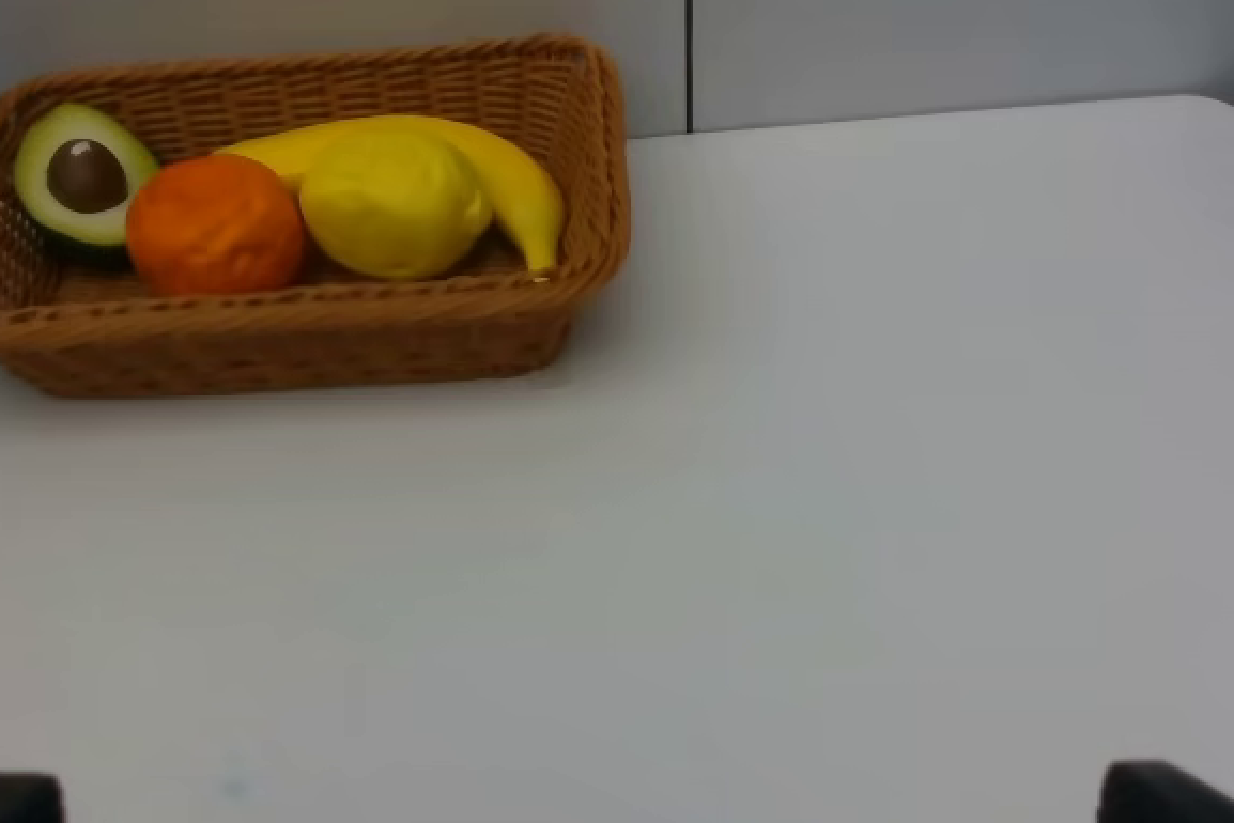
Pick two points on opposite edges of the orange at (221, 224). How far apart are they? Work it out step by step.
True size ≈ 7.3 cm
Endpoints: (127, 224), (302, 224)
Apparent size = 302 − 127 = 175 px
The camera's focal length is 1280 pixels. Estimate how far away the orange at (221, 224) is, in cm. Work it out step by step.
Depth = focal length × true size / apparent size = 1280 × 7.3 / 175 = 53.4 cm
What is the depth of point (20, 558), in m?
0.51
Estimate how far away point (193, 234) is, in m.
0.54
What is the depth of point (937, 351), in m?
0.54
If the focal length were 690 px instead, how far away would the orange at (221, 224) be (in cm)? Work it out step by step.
Depth = focal length × true size / apparent size = 690 × 7.3 / 175 = 28.8 cm
